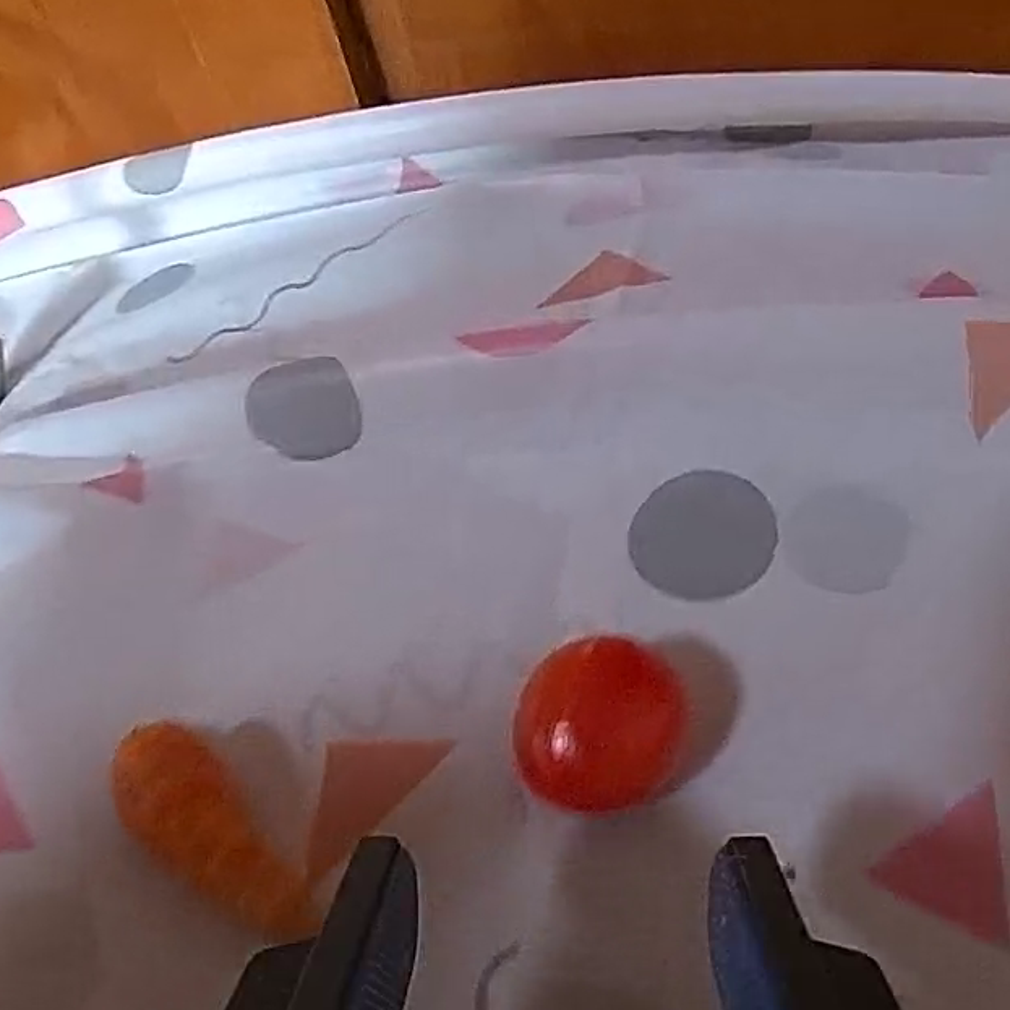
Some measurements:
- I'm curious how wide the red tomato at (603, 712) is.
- Roughly 0.027 meters.
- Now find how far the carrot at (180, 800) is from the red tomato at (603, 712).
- Roughly 0.075 meters.
